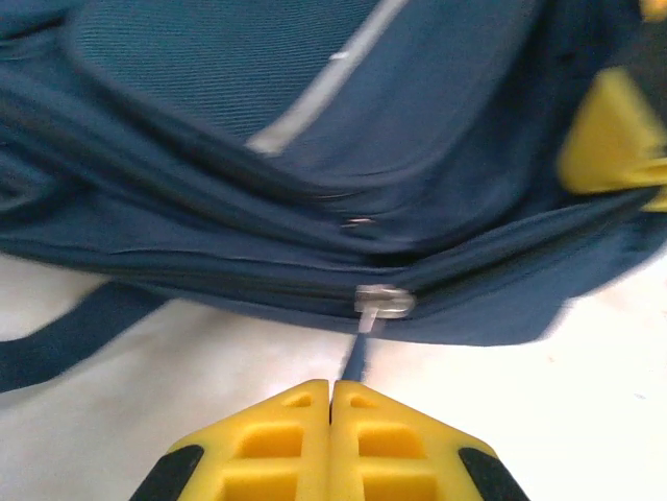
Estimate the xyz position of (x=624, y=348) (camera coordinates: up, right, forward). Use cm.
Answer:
(-5.4, 17.0, 23.2)

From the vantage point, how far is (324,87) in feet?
0.497

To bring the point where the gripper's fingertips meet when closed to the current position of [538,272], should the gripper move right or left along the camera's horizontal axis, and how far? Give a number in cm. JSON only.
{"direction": "right", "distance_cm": 6.8}

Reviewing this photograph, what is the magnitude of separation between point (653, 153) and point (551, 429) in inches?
5.80

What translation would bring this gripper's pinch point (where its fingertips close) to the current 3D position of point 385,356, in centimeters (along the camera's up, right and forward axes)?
(-1.6, 2.8, 10.9)

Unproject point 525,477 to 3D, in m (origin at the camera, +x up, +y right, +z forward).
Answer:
(-0.106, 0.094, 0.192)

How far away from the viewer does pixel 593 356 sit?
0.739ft

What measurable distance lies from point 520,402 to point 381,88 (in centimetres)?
16.6

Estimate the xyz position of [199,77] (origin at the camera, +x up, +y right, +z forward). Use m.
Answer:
(0.061, -0.044, 0.142)

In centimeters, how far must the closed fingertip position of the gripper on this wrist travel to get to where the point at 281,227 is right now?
6.1

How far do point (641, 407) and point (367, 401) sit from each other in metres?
0.218

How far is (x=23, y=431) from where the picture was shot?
16.1cm

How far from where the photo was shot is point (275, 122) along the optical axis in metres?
0.140

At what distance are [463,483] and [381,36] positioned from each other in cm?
16.3

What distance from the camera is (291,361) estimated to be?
0.193 metres

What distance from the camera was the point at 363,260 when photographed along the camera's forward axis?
138 mm

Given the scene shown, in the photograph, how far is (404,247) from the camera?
0.140 m

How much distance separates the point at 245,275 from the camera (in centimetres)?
13.1

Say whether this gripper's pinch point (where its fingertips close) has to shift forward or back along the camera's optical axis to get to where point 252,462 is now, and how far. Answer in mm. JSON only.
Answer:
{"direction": "back", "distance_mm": 34}

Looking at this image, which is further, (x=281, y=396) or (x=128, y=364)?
(x=128, y=364)

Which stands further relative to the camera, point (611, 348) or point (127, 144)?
point (611, 348)

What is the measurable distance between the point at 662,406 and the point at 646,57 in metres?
0.193

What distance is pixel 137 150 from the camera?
5.25 inches

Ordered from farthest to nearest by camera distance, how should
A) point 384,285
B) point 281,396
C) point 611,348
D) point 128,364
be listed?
1. point 611,348
2. point 128,364
3. point 384,285
4. point 281,396

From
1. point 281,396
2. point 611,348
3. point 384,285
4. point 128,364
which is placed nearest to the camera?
point 281,396

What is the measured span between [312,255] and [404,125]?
2.31 inches
